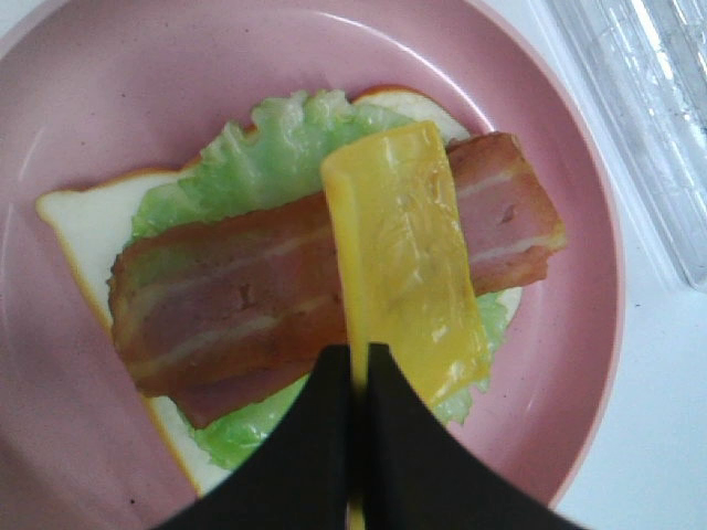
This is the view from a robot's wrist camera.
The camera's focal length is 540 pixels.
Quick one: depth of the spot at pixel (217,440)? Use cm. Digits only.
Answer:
15.5
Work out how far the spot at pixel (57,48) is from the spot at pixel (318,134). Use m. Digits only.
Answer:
0.073
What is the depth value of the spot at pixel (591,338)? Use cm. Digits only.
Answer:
19.1
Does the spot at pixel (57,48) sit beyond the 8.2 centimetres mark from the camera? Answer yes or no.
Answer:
yes
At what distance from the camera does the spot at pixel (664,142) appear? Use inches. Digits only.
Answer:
8.5
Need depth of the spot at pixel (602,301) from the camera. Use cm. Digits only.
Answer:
19.0
